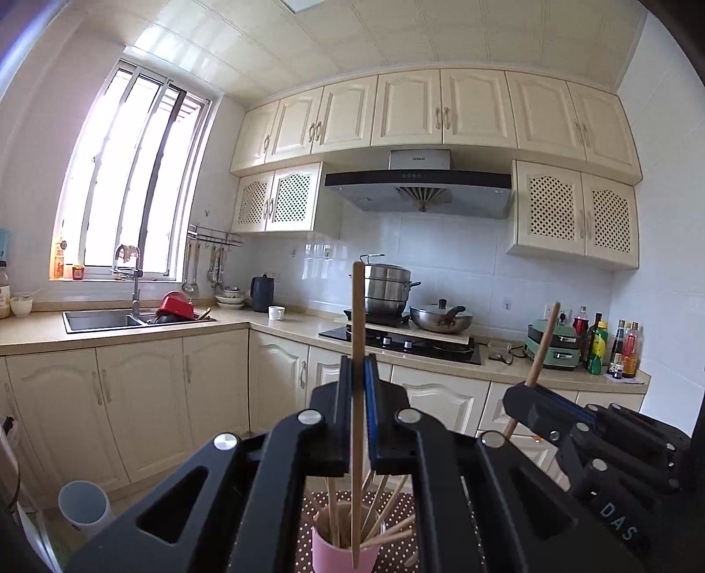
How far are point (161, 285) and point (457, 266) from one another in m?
1.816

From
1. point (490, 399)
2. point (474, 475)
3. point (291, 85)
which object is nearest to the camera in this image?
point (474, 475)

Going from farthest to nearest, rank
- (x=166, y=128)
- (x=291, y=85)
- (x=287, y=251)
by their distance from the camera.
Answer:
(x=287, y=251), (x=291, y=85), (x=166, y=128)

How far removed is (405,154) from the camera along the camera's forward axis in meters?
1.234

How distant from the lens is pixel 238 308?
68.67 inches

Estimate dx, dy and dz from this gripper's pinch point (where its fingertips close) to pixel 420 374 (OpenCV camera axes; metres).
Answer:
(0.261, 0.281, 0.902)

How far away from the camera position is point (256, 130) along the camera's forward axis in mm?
1617

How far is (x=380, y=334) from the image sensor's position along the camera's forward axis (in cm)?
129.9

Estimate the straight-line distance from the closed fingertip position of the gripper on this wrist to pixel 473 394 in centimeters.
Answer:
99.5

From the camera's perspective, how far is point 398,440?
0.243 feet

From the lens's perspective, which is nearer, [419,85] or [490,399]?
[490,399]

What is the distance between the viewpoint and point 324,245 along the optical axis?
74.43 inches

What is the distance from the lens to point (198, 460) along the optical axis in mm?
57

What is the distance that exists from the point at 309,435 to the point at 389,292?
1.265 meters

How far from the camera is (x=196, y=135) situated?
4.804 feet

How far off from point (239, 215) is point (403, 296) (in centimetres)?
133.7

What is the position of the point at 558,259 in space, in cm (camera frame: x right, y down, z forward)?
(111.4, -19.6, 117.3)

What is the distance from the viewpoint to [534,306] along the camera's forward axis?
4.335ft

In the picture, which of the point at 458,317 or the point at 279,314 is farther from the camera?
the point at 279,314

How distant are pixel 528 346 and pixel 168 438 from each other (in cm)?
177.6

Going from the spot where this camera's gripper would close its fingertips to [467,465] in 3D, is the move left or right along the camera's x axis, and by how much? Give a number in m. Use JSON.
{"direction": "right", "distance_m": 0.034}

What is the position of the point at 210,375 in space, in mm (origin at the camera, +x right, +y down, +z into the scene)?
(-717, 399, 1179)

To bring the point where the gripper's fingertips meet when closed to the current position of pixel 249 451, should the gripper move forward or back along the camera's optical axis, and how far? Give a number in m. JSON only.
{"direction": "back", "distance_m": 0.059}

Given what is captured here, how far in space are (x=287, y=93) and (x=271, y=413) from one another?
208.7 cm

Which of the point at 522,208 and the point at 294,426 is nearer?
the point at 294,426

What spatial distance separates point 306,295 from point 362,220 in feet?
2.212

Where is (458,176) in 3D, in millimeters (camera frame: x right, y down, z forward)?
(440, -509, 1021)
